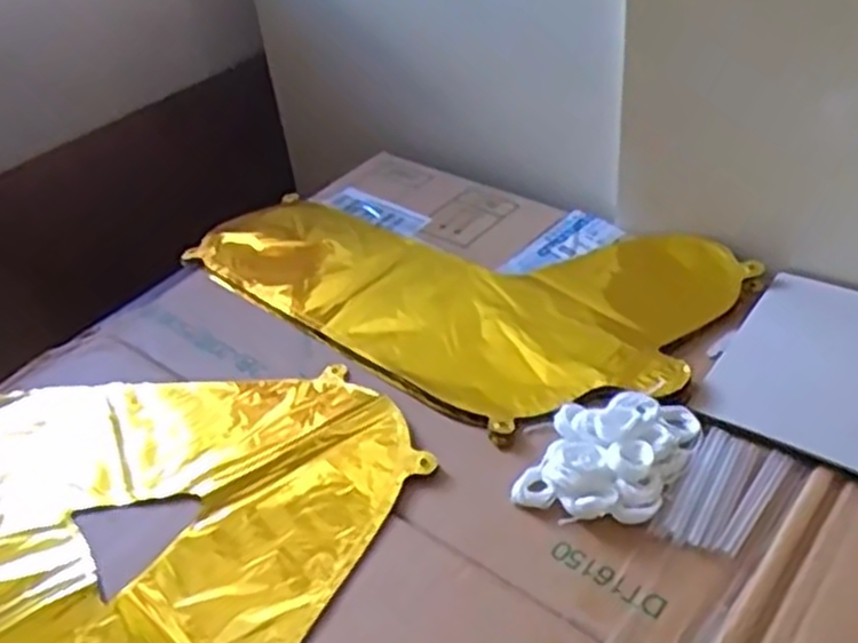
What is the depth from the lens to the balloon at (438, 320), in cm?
66.0
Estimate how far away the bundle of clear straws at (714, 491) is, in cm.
47.4
